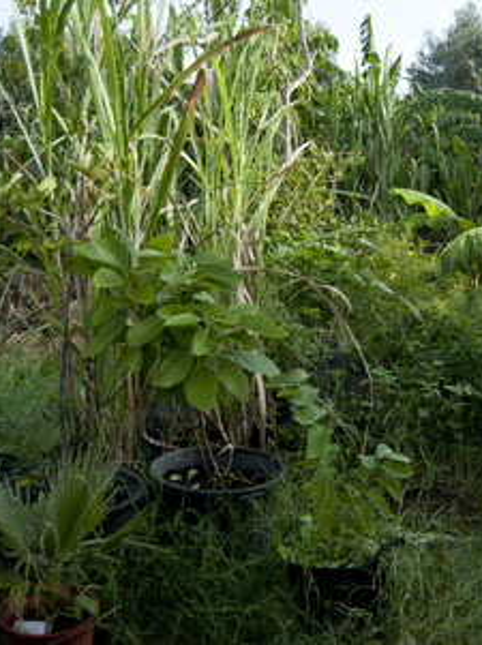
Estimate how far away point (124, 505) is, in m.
2.01
